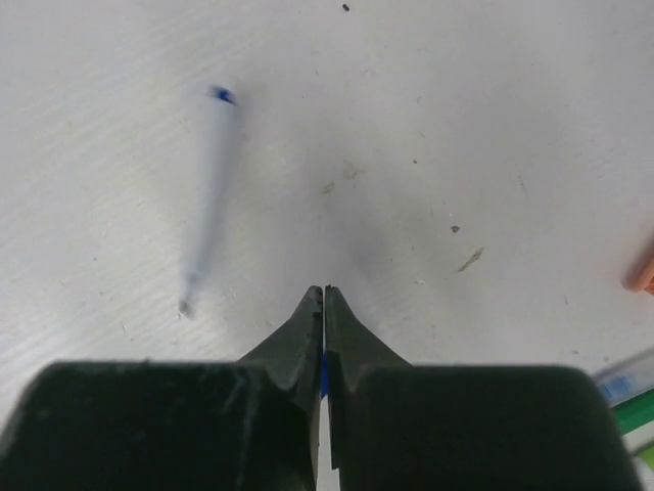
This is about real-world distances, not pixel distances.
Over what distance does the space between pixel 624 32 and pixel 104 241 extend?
0.245 metres

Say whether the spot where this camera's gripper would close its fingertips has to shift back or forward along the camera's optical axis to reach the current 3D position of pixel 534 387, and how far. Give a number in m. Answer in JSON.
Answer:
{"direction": "back", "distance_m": 0.116}

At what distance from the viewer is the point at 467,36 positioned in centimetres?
17.0

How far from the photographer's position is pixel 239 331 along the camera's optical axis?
179 millimetres

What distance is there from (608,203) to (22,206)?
0.852ft

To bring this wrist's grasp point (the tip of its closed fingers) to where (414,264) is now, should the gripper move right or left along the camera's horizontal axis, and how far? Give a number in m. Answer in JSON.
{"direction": "right", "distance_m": 0.040}

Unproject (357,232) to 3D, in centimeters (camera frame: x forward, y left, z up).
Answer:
(17.7, -1.3, 0.7)

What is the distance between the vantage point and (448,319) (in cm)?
18.4

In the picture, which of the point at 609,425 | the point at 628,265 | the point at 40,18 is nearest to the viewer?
the point at 609,425

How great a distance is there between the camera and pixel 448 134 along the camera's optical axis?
17.4cm

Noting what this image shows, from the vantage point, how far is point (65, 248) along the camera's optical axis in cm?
17.0

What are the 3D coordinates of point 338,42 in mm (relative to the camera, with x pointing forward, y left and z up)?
(167, -4, 87)

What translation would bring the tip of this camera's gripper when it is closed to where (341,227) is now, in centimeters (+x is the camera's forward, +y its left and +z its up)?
(2.7, -0.7, 2.7)

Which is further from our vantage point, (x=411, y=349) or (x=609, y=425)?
(x=411, y=349)

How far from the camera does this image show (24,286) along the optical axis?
0.171m

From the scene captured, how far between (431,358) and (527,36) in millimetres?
149

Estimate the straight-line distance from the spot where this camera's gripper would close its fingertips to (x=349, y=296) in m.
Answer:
0.033

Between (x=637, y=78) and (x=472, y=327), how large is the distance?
134mm

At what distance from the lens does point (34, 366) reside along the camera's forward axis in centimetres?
17.5

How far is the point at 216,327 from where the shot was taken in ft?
0.584

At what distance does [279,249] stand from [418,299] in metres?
0.067

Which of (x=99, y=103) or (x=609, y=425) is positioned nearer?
(x=609, y=425)

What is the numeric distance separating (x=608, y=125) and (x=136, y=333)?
23.2cm

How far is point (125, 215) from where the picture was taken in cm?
17.0

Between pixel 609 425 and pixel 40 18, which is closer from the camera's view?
pixel 609 425

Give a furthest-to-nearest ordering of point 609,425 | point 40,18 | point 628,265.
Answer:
1. point 628,265
2. point 40,18
3. point 609,425

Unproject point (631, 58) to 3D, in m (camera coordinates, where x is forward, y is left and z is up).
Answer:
(0.175, -0.134, 0.084)
